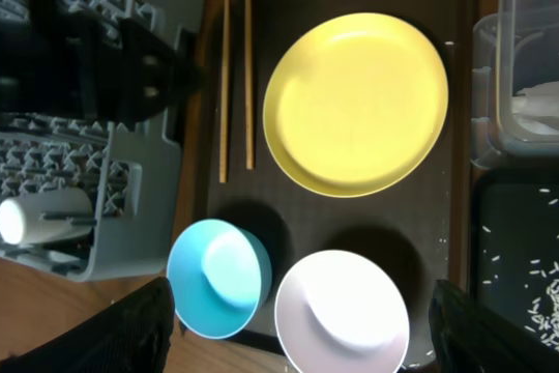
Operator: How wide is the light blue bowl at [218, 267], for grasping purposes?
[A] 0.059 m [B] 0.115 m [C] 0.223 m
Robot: B
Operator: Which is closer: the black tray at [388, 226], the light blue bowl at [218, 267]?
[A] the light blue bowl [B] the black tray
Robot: B
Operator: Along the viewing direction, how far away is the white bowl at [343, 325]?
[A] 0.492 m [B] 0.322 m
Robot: B
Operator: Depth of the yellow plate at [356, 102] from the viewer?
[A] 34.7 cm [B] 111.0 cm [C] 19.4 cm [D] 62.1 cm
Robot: A
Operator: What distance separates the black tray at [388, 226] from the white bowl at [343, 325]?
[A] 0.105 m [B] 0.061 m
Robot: A
